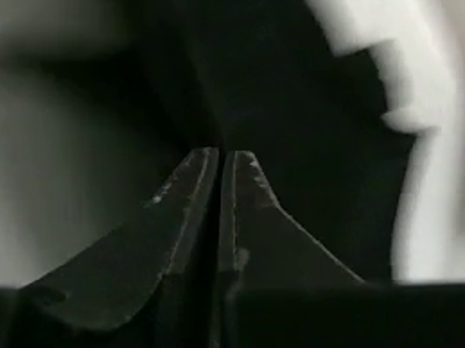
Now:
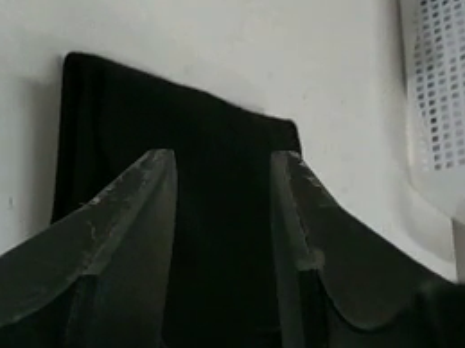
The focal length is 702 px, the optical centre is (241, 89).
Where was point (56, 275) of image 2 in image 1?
on the gripper
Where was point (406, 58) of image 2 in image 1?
out of view
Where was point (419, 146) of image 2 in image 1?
out of view
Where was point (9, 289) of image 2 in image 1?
on the gripper
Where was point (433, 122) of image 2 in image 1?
out of view
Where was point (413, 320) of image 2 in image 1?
on the gripper
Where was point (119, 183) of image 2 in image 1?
on the gripper
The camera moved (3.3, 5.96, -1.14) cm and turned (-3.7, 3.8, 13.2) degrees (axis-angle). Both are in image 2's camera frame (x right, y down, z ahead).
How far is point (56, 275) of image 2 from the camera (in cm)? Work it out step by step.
Match in image 1: it moves with the camera, so can't triangulate
Depth ≈ 8.1 cm
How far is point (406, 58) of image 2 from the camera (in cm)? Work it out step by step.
Match in image 1: out of view, so can't triangulate
Depth ≈ 80.6 cm
